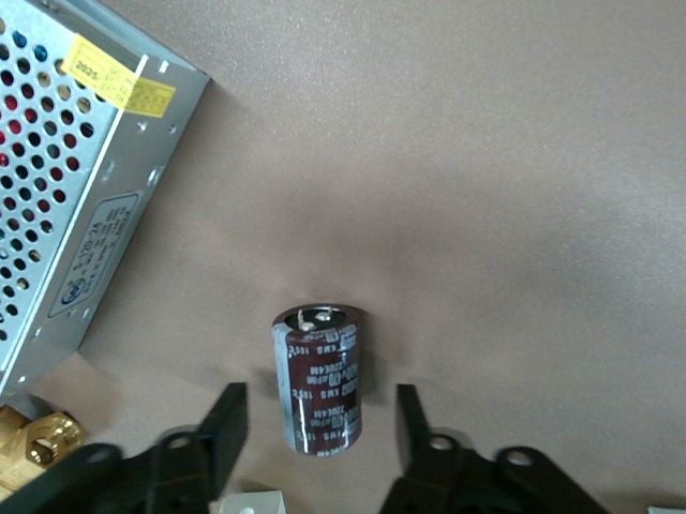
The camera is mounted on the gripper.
- Which of the perforated metal box located at <64, 182> and the counter located at <515, 193> is the camera farther from? Answer in JSON.
- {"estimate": "counter"}
- How far off is the brown cylindrical capacitor located at <318, 379> from whoever took this picture, in mm? No need to be exact. Answer in JSON.
- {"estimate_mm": 135}
- Looking at this photo, would you say the spot at <513, 28> is nearer to the camera than the spot at <617, 383>? Answer in JSON.
- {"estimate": true}
- If I'm looking through this camera, how far away is the spot at <376, 350>, in mm? No need to be exact. Answer in JSON.
- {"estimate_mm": 162}
- The spot at <208, 379> and the spot at <217, 498>: which of them is farther from the lens? Answer in JSON.
- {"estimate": "spot at <208, 379>"}
